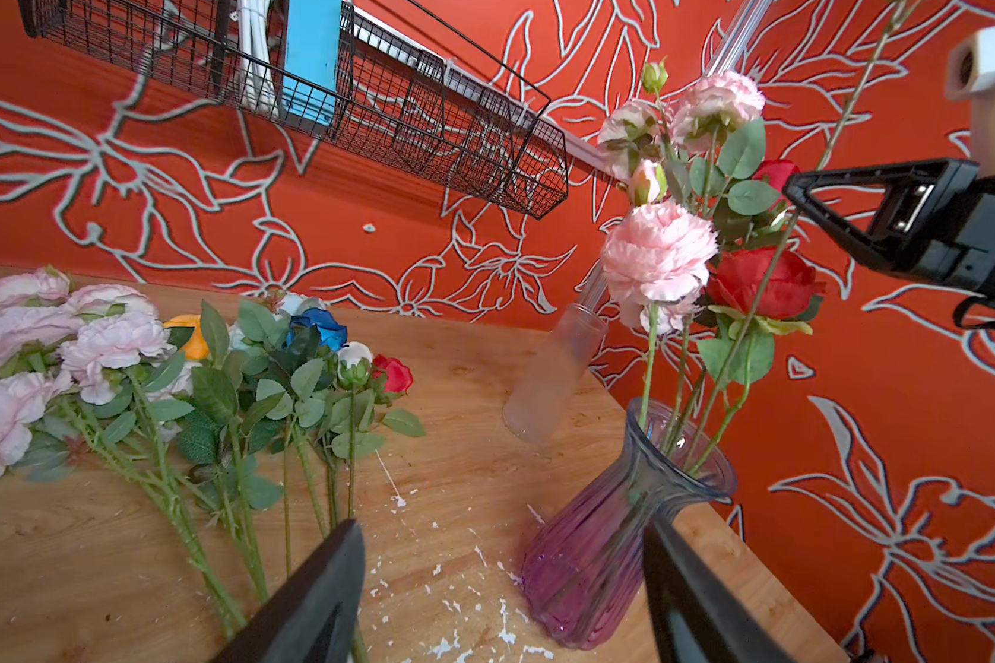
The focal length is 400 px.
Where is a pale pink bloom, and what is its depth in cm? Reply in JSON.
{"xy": [46, 285], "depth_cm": 38.6}
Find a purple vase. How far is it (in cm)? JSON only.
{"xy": [583, 577], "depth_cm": 36.1}
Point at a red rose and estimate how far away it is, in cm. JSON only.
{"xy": [390, 366], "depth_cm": 53.9}
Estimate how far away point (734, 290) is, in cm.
33.2
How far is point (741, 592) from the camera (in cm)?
55.0
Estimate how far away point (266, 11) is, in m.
0.389
